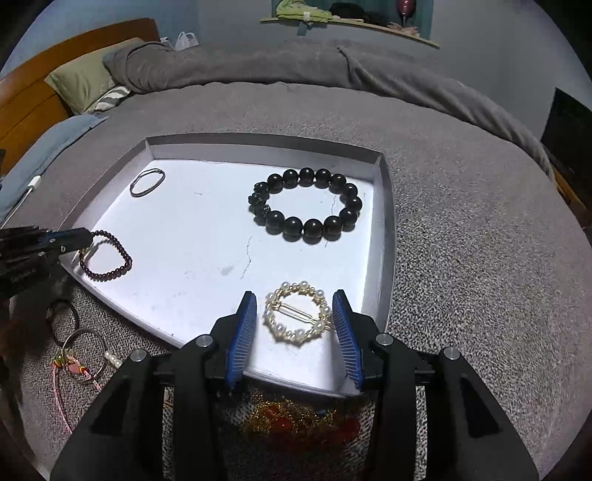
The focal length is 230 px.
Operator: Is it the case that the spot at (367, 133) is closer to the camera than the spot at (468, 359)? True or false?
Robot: false
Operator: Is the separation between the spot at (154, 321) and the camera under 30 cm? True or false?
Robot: true
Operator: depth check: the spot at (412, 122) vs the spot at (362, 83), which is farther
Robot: spot at (362, 83)
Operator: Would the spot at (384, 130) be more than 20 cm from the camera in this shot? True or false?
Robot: true
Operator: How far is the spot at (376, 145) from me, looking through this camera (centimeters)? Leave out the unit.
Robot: 27.1
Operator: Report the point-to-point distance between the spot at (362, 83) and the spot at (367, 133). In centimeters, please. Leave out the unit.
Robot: 32.7
